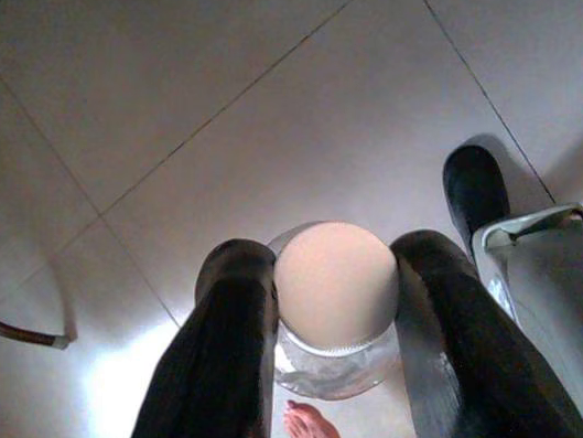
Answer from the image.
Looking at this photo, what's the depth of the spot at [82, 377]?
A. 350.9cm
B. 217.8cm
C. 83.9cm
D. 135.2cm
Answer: C
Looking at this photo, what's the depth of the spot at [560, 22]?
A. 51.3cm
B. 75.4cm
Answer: A
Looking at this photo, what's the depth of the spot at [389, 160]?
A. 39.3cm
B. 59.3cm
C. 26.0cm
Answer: B
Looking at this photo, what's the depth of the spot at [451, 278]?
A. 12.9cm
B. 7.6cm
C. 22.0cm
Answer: B
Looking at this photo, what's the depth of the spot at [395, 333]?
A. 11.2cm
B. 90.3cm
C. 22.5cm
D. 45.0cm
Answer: A
